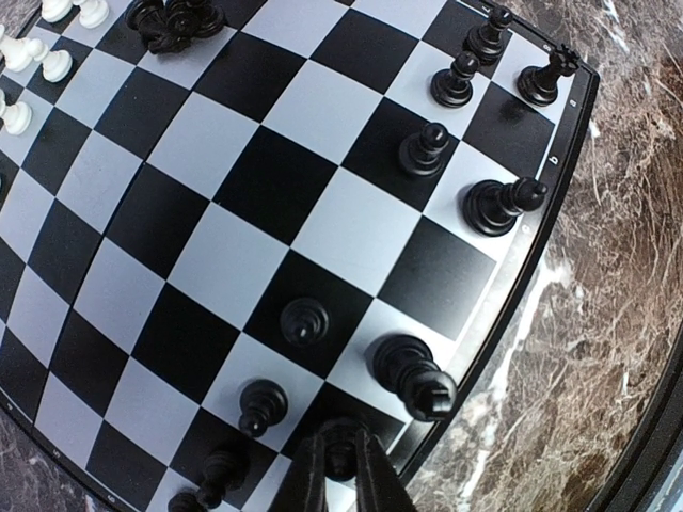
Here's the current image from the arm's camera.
Prompt: camera to the spot at (367, 31) distance pls
(in centimeters)
Response: ~12.3 cm

Prompt: What's the depth of the spot at (435, 347) in this frame? (in centimeters)
Response: ~11.5 cm

Prompt: Check whether the distance from the camera to the spot at (376, 49) is below 7.7 cm. Write 1 for yes and 0 for no.
Response: 0

Prompt: Find the depth of the spot at (275, 420). (in centimeters)
Response: ~10.7 cm

